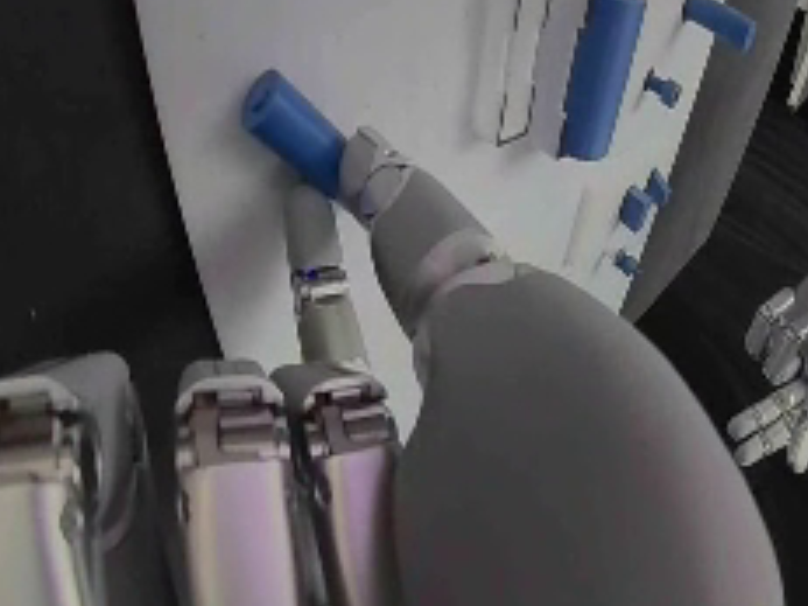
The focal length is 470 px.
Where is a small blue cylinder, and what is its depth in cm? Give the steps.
Location: (292, 127)
Edge pixels: (248, 87), (342, 181)
Apparent size = sqrt((342 - 248)^2 + (181 - 87)^2) = 133 px
Actual size ≈ 3.2 cm
Distance = focal length * actual size / apparent size = 470 * 3.2 / 133 = 11.3 cm
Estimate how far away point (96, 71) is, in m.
0.084
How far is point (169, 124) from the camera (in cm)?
10.0
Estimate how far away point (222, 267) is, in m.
0.133
